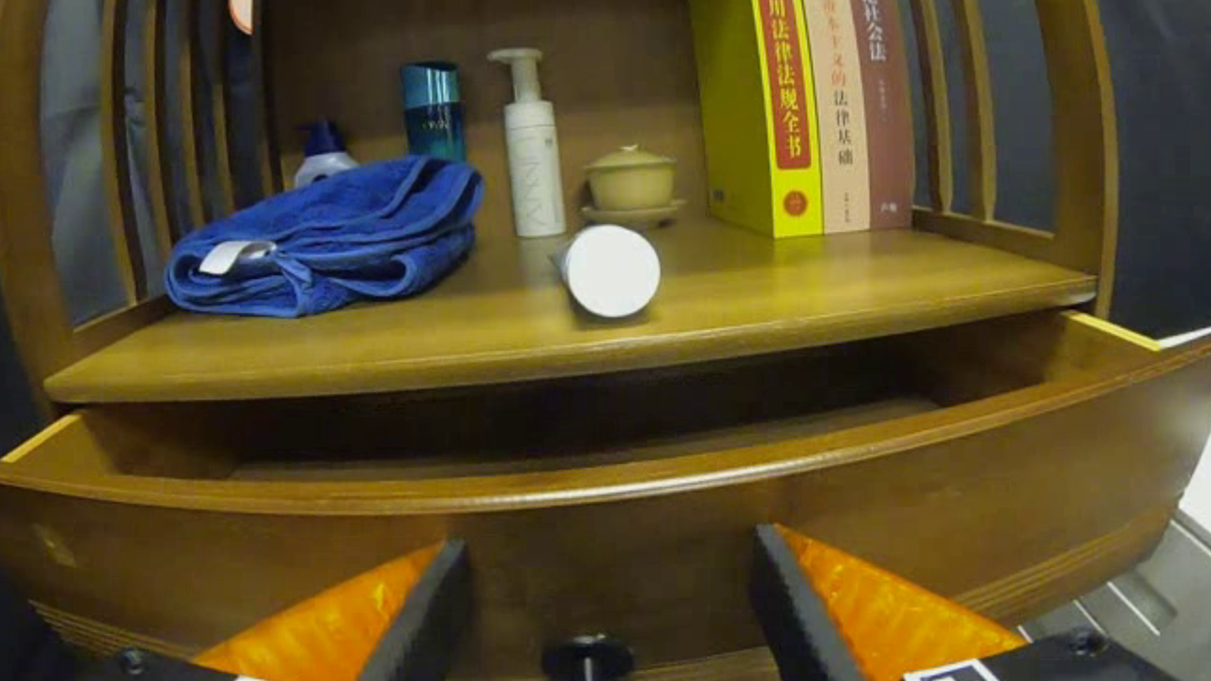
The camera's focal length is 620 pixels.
### Reading the photo row by row from the top, which of the white cylinder located at (x=608, y=259) or the small blue-capped bottle located at (x=431, y=80) would you reach first? Return JSON.
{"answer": "the small blue-capped bottle"}

### If the photo were rotated a quarter turn clockwise, would the blue towel located at (x=364, y=231) end up nearer the top or bottom? Return JSON.
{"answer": "top"}

